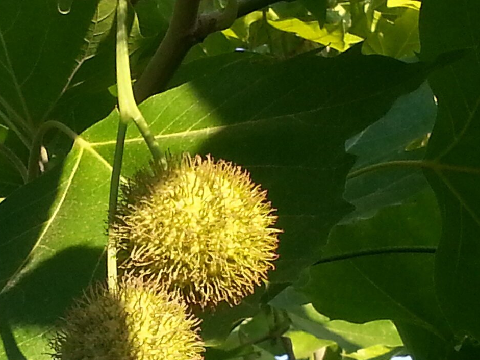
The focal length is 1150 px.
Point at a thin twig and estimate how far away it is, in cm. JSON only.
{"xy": [114, 205], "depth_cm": 22.1}
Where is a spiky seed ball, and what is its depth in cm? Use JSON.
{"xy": [197, 229], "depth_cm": 21.9}
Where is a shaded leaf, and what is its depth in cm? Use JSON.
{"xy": [267, 125], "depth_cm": 23.6}
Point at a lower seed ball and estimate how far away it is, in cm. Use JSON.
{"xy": [126, 358], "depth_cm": 21.6}
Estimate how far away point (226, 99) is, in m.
0.235
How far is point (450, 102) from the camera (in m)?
0.257
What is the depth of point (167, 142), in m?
0.242
